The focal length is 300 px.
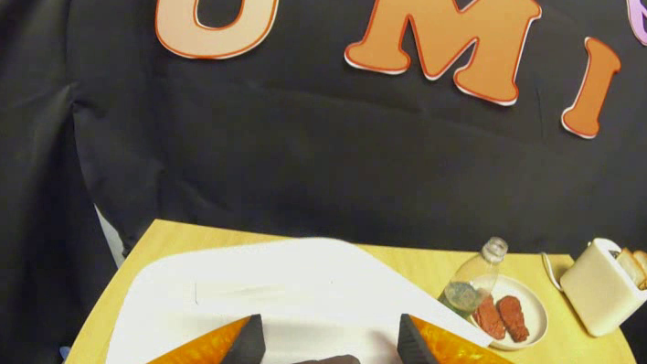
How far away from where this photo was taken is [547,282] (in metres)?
0.512

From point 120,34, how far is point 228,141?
421 millimetres

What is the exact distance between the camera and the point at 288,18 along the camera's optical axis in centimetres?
43.6

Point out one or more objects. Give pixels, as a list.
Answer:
- rice cooker (292, 314)

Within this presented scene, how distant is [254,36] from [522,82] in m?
0.513

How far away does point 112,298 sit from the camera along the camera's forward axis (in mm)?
376

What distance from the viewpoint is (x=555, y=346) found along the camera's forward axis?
1.099 feet

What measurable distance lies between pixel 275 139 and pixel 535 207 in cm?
64.3

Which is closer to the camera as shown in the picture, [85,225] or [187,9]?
[187,9]

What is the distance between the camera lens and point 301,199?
2.072ft

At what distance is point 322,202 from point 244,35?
420 mm

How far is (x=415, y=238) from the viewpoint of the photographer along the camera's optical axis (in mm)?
666

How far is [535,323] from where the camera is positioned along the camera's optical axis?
0.390 metres

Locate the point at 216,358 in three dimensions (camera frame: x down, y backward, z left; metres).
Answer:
(0.083, -0.096, 0.047)

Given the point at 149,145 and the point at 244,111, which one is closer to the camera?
the point at 244,111

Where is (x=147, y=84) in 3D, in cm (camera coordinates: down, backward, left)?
(-26.2, -54.9, 40.0)

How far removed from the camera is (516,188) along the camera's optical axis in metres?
0.570

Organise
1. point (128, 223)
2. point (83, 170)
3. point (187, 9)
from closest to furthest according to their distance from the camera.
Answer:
point (187, 9)
point (83, 170)
point (128, 223)
